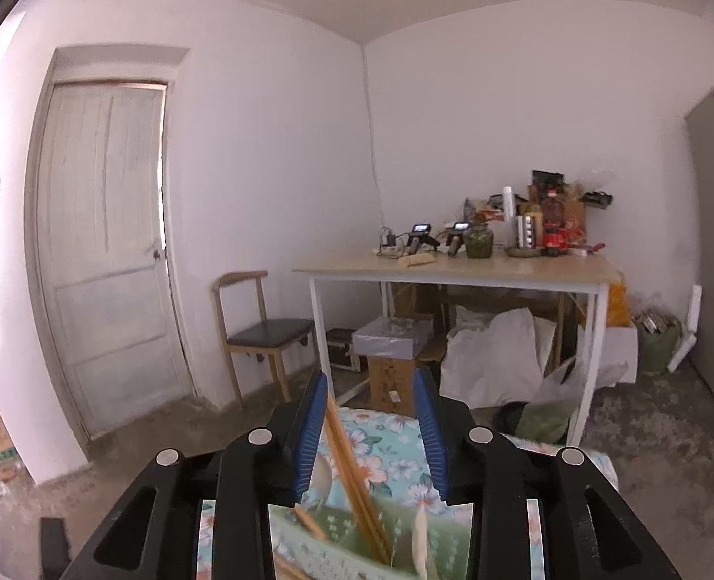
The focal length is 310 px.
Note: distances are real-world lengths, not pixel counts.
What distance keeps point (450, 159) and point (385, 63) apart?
45.23 inches

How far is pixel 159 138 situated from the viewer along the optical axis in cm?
137.4

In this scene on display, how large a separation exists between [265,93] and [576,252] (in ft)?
6.50

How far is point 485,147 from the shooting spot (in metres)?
1.84

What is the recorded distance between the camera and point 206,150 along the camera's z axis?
1.45 metres

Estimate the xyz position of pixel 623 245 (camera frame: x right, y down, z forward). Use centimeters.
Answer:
(160.0, -29.4, 134.1)

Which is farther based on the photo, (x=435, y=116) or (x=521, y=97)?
(x=435, y=116)

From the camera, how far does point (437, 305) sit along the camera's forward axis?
1.98 m

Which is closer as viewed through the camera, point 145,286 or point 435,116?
point 145,286

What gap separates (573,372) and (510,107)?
1765 mm

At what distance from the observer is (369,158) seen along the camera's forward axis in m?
2.46

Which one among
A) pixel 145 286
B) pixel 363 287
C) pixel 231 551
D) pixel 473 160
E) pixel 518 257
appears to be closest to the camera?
pixel 231 551

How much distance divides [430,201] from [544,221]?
1213 mm

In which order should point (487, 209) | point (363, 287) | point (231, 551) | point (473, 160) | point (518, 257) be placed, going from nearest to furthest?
point (231, 551)
point (518, 257)
point (487, 209)
point (473, 160)
point (363, 287)

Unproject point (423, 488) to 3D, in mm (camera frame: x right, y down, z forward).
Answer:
(84, 259, 339)

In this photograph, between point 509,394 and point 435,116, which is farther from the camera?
point 435,116

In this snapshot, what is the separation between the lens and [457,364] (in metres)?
1.26

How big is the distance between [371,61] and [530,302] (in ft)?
7.99

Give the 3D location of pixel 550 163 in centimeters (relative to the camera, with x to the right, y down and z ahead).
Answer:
(121.3, -82.2, 157.5)

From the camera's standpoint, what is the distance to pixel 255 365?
1.69 m

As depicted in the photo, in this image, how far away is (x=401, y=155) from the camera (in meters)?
2.30

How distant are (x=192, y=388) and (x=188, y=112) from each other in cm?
161.9

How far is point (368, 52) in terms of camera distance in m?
2.26
